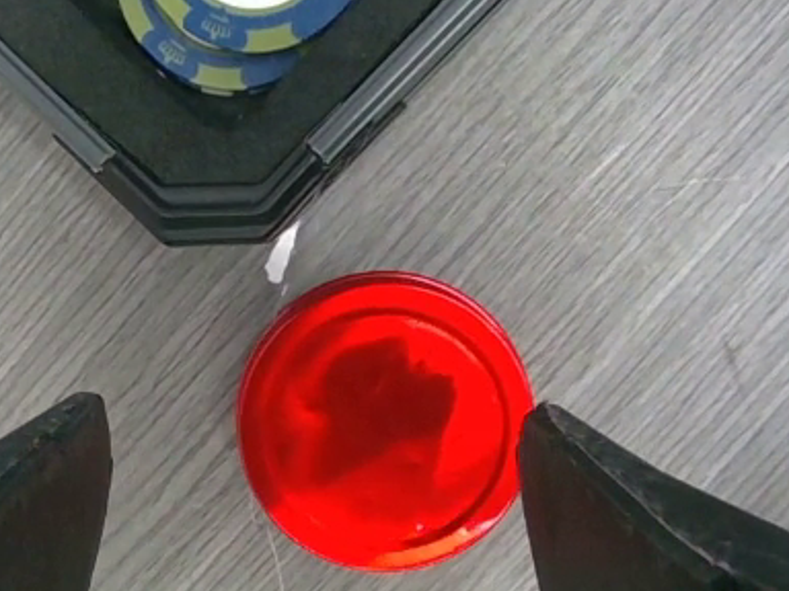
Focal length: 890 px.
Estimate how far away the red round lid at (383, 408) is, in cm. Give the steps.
Real size ≈ 6.4 cm
Edge pixels: (357, 568), (406, 274)
Apparent size = √((406 - 357)² + (568 - 274)²) = 298 px
Distance = focal length · real size / apparent size = 890 · 6.4 / 298 = 19.1 cm
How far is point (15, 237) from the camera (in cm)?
19.5
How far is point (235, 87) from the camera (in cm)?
15.3
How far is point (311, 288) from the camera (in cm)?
19.5
